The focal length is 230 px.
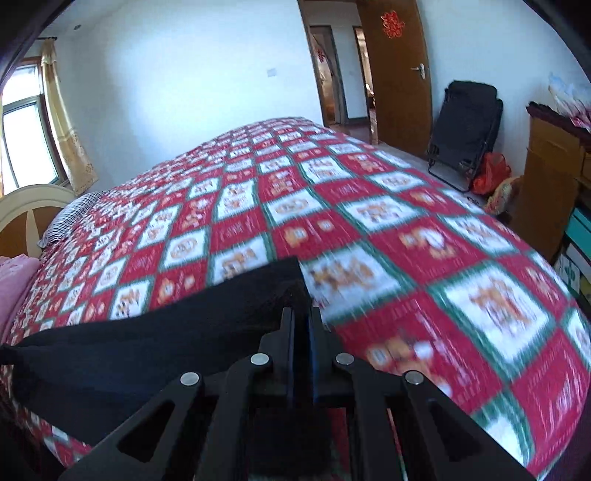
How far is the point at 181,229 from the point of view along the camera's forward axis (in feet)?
1.369

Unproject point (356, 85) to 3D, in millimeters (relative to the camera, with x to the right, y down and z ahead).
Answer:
(945, -2664, 2876)

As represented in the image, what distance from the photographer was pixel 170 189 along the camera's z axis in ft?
2.169

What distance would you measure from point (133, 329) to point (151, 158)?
2.429 metres

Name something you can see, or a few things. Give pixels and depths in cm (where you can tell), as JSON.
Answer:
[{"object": "red bag", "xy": [493, 172]}, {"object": "black folded chair", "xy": [467, 122], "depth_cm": 129.6}, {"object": "pants", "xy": [147, 344]}, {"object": "brown door", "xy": [400, 84], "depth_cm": 192.0}, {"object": "bed", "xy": [369, 207], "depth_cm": 33.3}, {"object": "brown cabinet", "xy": [546, 155]}]

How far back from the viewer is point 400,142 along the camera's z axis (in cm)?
241.9

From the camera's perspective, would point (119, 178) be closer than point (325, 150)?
No

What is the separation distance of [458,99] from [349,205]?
2106mm

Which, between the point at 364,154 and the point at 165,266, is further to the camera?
the point at 364,154

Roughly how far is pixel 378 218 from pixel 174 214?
0.451 metres

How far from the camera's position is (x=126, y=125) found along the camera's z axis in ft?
5.246

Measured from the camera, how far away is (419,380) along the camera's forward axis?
0.061 meters

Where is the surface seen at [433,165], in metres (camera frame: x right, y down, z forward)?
(1.352, -0.856, 1.866)

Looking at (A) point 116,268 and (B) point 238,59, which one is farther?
(B) point 238,59

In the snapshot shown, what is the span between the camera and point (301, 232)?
1.062 feet

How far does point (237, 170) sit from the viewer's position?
62.3 centimetres

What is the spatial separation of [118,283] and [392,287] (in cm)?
44.4

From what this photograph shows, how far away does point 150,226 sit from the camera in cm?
47.1
